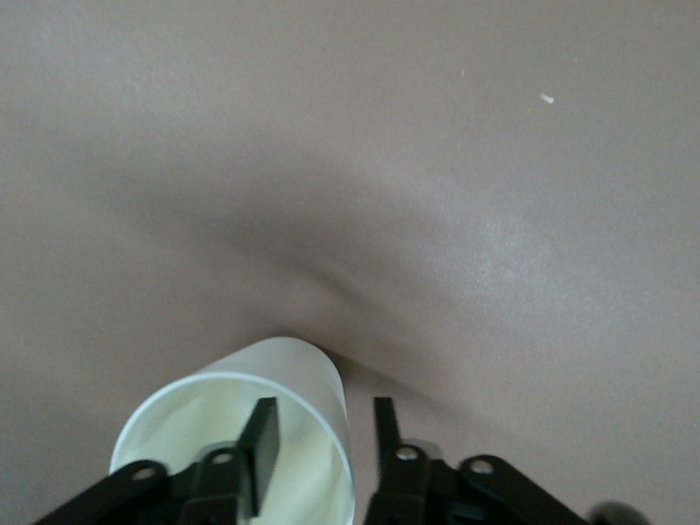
Camera distance of the spot at (x=33, y=488)?
A: 22.4 centimetres
B: 12.7 centimetres
A
How far does the spot at (x=23, y=60) lie from the point of view of this shot?
A: 4.8 centimetres
B: 20.9 centimetres
C: 10.0 centimetres
D: 2.3 centimetres
B
Is the spot at (x=314, y=488) set back farther from the camera than the spot at (x=441, y=81)?
A: Yes
B: No
B
Compute the depth of the spot at (x=37, y=120) in camera coordinates.
A: 76.1 centimetres
B: 40.0 centimetres
C: 21.0 centimetres
C
What depth does the camera see the spot at (x=564, y=245) at?
A: 19.2 centimetres
B: 13.4 centimetres
A
From the spot at (x=37, y=120), how far is the spot at (x=33, y=488)?
A: 19.3 centimetres
B: 11.8 centimetres
A
distance from camera to the spot at (x=631, y=280)?
A: 19.0 centimetres
B: 8.7 centimetres
A
